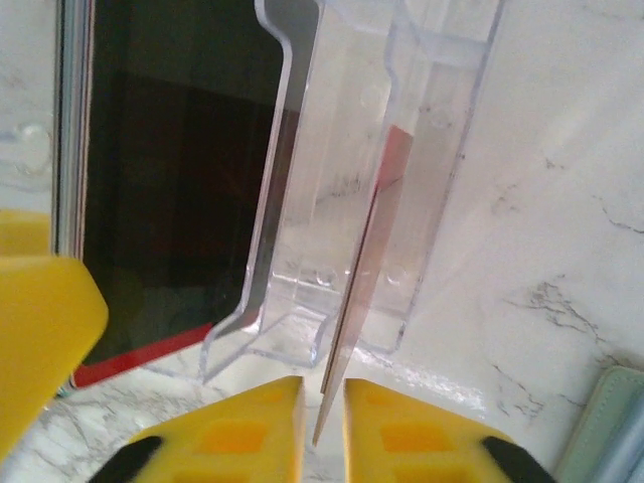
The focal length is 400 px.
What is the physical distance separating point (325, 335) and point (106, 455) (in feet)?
0.490

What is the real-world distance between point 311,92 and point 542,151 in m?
0.086

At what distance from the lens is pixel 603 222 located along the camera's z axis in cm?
14.0

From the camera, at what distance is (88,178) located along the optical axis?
0.067m

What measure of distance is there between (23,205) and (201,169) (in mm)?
158

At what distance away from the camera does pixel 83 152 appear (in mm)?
66

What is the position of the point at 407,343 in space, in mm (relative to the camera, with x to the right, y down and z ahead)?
(36, 41, 166)

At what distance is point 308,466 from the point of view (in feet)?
0.625

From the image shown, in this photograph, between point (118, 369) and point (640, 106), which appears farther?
point (640, 106)

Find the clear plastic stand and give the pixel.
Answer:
(292,303)

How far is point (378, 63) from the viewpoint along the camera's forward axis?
143 millimetres

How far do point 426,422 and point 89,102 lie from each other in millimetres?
79

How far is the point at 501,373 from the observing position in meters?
0.160

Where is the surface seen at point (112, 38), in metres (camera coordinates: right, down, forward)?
(-0.034, -0.034, 0.064)

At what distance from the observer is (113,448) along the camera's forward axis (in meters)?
0.214

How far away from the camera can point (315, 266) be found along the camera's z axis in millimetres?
166

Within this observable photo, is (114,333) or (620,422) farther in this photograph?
(620,422)

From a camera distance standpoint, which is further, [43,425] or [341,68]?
[43,425]
